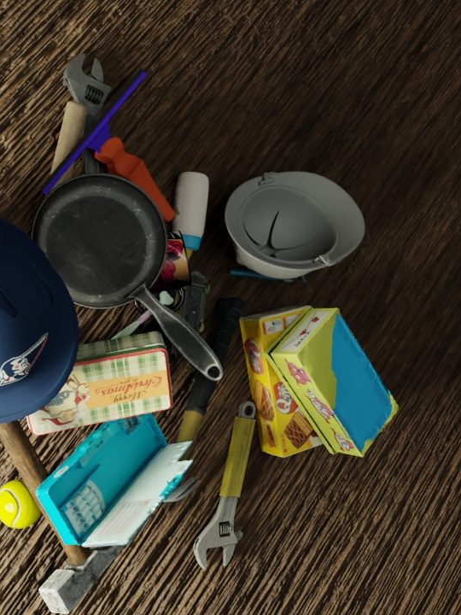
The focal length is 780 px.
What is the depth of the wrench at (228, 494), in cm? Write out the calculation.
Opposite edges: (254, 406), (201, 568)
True span across the line of sight ≈ 27.4 cm
Apparent span = √((254 - 201)² + (568 - 406)²) = 170 px
Depth = focal length × true span / apparent span = 780 × 27.4 / 170 = 125.7 cm
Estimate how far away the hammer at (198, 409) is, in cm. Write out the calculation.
Opposite edges: (230, 298), (176, 501)
True span across the line of sight ≈ 31.9 cm
Apparent span = √((230 - 176)² + (501 - 298)²) = 210 px
Depth = focal length × true span / apparent span = 780 × 31.9 / 210 = 118.5 cm
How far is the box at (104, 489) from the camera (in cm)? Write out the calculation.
Opposite edges: (160, 428), (60, 538)
True span across the line of sight ≈ 20.1 cm
Apparent span = √((160 - 60)² + (538 - 428)²) = 149 px
Depth = focal length × true span / apparent span = 780 × 20.1 / 149 = 105.2 cm
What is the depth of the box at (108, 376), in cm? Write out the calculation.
Opposite edges: (26, 419), (171, 389)
True span across the line of sight ≈ 20.3 cm
Apparent span = √((171 - 26)² + (419 - 389)²) = 148 px
Depth = focal length × true span / apparent span = 780 × 20.3 / 148 = 107.0 cm
